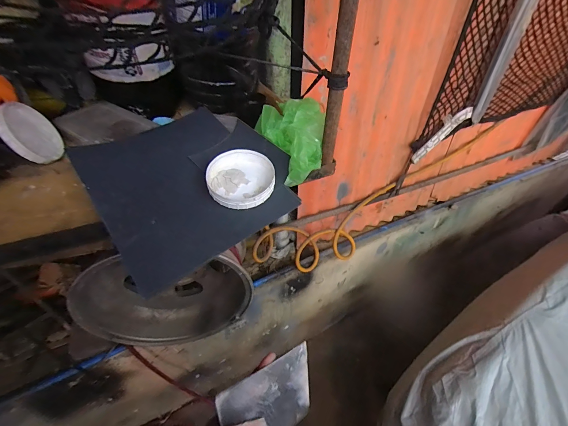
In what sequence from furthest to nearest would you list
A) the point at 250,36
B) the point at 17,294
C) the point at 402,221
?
the point at 402,221, the point at 17,294, the point at 250,36

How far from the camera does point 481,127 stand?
110.5 centimetres

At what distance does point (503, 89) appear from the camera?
1.015 meters

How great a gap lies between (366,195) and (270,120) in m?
0.690

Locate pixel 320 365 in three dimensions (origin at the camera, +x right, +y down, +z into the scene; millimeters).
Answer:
(194, 817, 1470)

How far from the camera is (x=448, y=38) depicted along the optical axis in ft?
2.661

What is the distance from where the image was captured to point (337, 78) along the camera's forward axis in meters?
0.366

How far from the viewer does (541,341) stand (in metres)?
0.675

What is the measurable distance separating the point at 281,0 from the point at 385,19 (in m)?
0.302

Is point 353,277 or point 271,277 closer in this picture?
point 271,277

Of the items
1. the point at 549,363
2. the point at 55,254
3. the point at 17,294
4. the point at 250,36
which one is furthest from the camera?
the point at 17,294

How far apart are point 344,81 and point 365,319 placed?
1438 millimetres

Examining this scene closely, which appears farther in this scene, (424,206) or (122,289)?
(424,206)

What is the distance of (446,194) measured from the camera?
1.309 m

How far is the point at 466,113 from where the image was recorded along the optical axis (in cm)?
98.5

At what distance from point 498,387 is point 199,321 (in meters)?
0.760

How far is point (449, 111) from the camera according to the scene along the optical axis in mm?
952

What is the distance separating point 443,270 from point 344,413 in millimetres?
945

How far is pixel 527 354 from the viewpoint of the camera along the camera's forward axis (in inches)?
26.19

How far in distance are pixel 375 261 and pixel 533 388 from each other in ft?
2.242

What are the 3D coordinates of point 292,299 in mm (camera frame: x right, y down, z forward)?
(35, 352, 1125)

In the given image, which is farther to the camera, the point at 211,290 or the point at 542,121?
the point at 542,121

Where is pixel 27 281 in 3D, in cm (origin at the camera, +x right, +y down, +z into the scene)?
(-76.5, 20.3, 81.9)
